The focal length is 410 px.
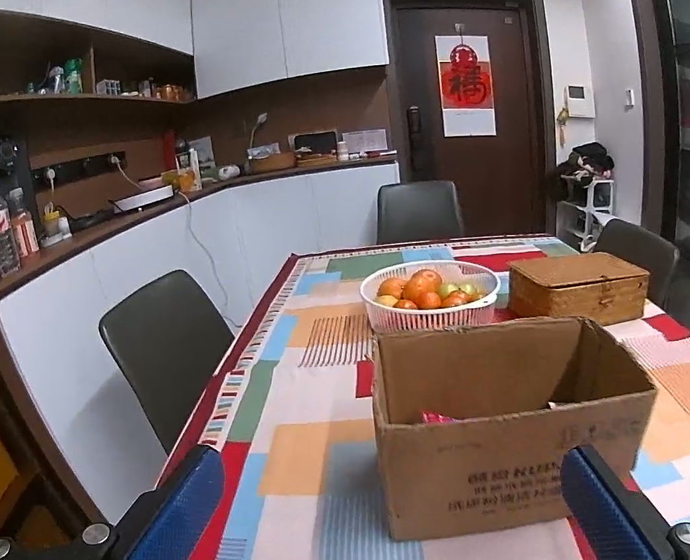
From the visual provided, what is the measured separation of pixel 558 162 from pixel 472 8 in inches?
44.64

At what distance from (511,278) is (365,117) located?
5.759 ft

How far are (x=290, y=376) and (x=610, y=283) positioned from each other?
571 millimetres

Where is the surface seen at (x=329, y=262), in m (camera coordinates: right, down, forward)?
(-0.047, -0.054, 1.231)

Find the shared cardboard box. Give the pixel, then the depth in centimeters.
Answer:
(514, 419), 25.6 centimeters

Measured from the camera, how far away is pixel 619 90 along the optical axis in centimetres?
169.2

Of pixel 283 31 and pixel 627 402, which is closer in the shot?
pixel 627 402

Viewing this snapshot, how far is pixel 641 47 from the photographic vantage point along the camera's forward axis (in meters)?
1.369

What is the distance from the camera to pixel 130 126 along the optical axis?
1804 millimetres

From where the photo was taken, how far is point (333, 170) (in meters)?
2.045

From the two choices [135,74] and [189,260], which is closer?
[189,260]

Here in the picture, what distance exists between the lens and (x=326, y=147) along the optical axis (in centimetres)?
221.6

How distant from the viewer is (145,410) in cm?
76.2

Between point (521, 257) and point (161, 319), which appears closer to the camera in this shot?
point (161, 319)

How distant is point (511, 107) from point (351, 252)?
1739 millimetres

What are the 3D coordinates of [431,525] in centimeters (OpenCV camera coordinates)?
(7.2, 21.4, 30.5)

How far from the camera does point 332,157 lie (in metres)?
2.103

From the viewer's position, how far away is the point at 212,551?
0.330 m
